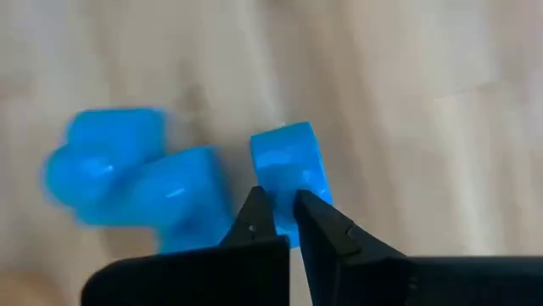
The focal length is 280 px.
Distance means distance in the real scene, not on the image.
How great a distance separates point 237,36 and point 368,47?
7.5cm

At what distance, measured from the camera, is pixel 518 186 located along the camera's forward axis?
16.5cm

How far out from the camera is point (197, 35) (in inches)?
6.23

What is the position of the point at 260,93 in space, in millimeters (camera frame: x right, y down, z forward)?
(-10, -35, 161)

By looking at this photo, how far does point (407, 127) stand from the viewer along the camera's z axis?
16.2 cm

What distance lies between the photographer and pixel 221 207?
138 millimetres

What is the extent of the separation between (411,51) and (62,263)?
0.246 meters

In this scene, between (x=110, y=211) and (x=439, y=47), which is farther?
(x=439, y=47)

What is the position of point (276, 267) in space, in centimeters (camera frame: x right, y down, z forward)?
(0.0, 1.9, 4.5)

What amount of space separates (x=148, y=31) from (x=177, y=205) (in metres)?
0.104

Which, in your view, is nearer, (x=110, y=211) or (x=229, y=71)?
(x=110, y=211)

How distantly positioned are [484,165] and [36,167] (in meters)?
0.269

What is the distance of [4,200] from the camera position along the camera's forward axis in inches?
6.55

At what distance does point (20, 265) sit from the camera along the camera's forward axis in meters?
0.169

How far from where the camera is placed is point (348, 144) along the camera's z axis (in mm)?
163

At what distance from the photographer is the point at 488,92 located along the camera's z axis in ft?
0.525

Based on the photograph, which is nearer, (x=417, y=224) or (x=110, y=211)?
(x=110, y=211)

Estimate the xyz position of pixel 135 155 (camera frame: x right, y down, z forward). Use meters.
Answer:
(-0.067, 0.001, 0.131)

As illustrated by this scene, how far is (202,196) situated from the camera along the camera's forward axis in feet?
0.422

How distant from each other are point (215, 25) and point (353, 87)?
0.087 m

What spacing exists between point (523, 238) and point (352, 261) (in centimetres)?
17.2
